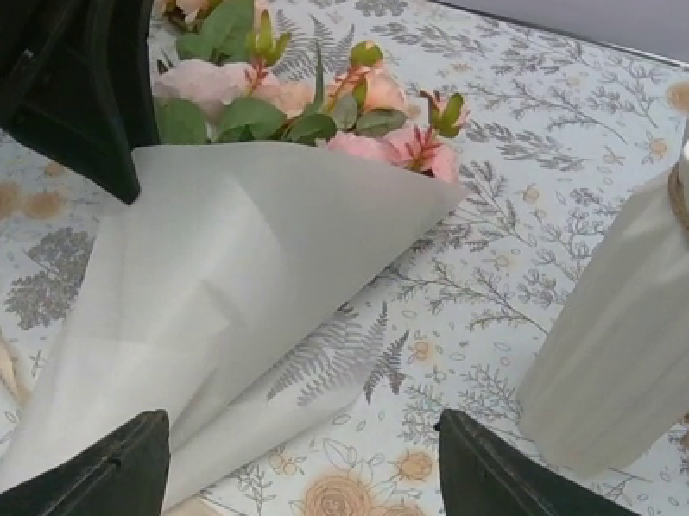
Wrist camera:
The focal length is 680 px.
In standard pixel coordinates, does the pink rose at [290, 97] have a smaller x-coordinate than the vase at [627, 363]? yes
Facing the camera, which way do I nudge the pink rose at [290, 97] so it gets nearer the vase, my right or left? left
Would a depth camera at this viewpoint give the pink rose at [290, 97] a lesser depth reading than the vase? no
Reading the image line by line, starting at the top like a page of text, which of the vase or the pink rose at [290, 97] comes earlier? the pink rose
